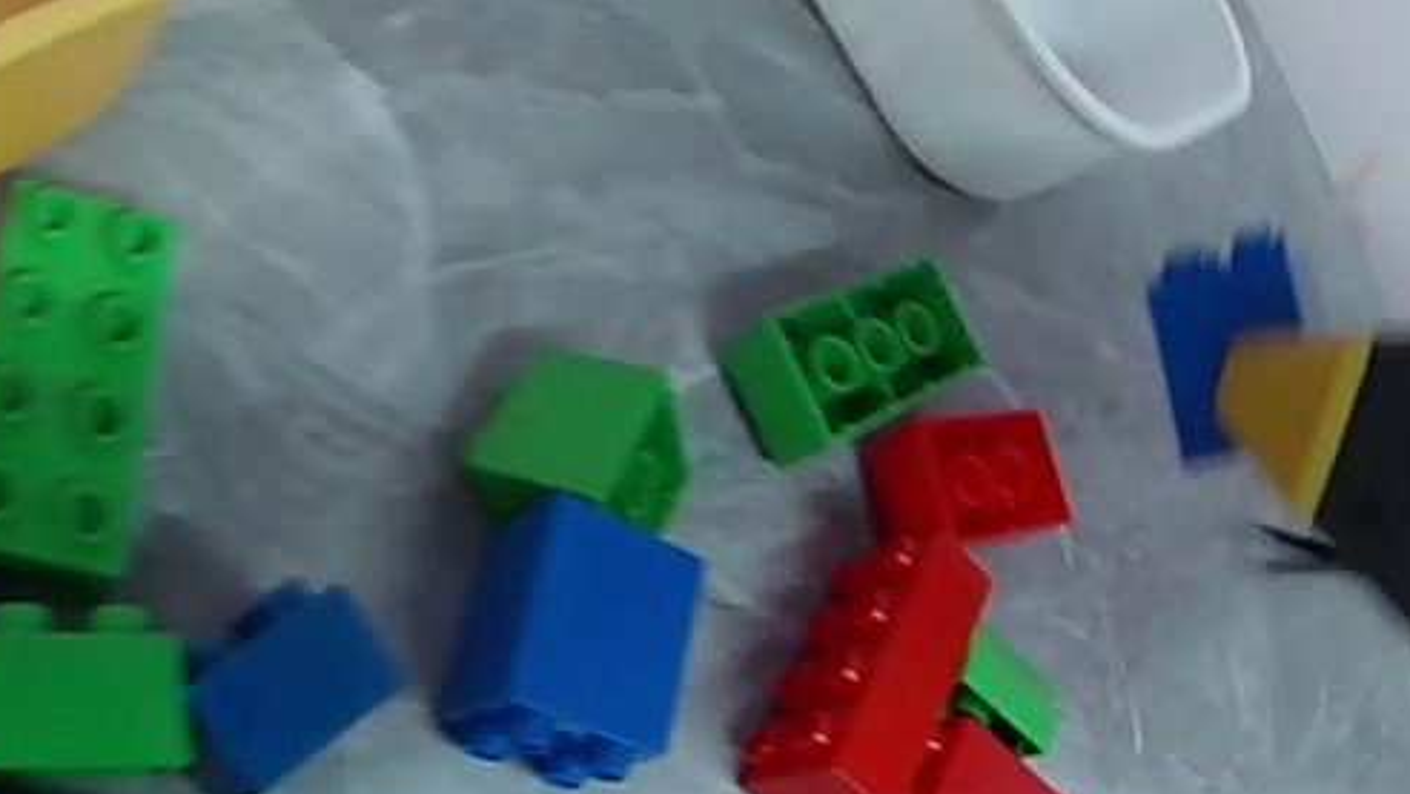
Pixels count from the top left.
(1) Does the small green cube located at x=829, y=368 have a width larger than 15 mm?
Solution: Yes.
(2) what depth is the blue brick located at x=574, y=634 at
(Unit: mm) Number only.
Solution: 195
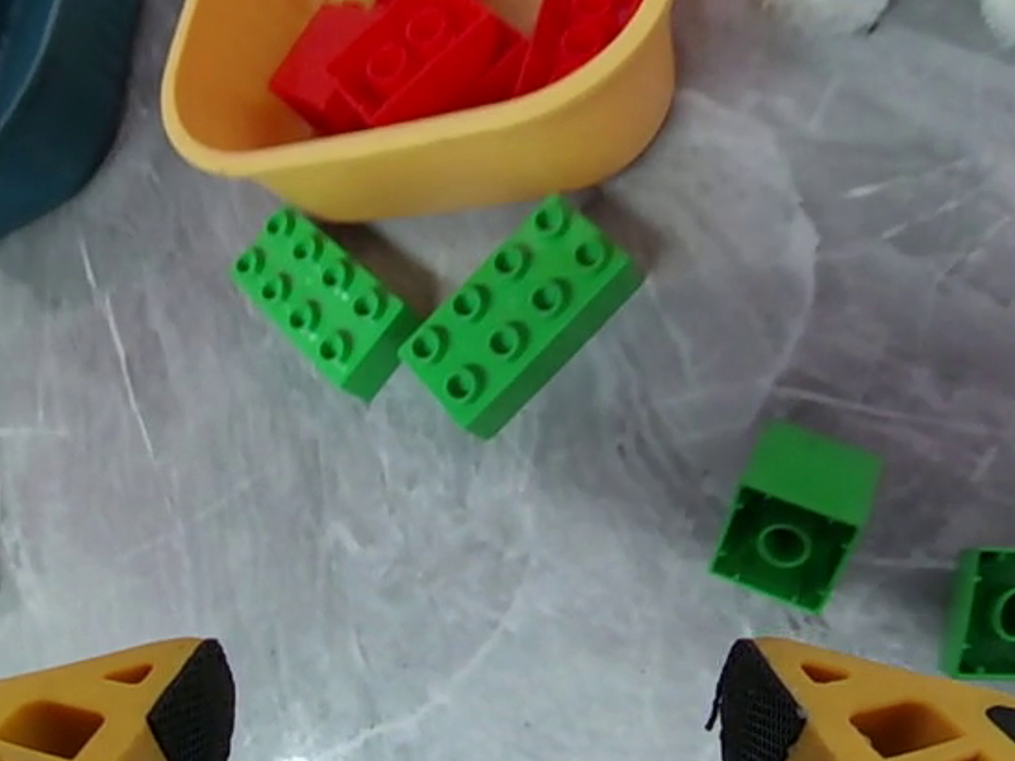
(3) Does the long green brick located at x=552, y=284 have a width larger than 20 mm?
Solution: Yes.
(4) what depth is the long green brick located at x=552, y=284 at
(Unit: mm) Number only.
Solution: 205
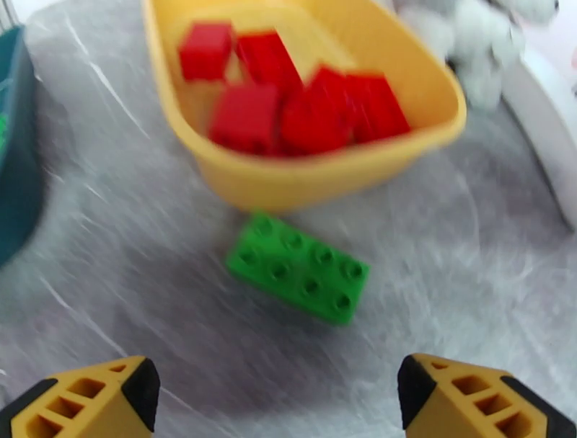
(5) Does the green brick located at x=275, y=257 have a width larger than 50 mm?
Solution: No.
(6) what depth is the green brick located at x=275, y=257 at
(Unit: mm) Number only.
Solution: 138
